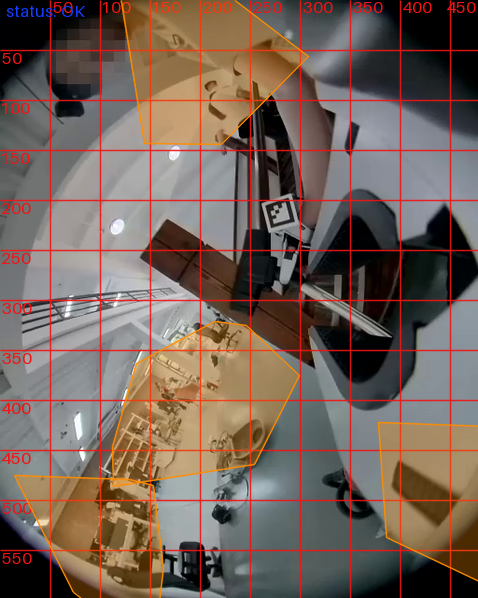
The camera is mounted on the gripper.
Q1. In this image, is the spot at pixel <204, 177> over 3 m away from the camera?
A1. No

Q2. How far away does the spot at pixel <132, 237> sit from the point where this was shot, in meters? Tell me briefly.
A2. Roughly 4.83 m from the viewpoint.

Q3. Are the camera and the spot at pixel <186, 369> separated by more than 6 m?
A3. No

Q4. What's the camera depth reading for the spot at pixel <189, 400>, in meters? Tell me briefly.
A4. 3.56 m or so.

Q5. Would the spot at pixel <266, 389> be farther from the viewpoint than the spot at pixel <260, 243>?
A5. Yes

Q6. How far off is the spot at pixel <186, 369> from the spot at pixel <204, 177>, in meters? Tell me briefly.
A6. Somewhere around 3.71 m.

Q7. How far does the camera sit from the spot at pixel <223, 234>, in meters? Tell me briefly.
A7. Roughly 1.83 m.

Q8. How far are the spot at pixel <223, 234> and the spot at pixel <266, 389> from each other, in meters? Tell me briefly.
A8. I get 2.08 m.

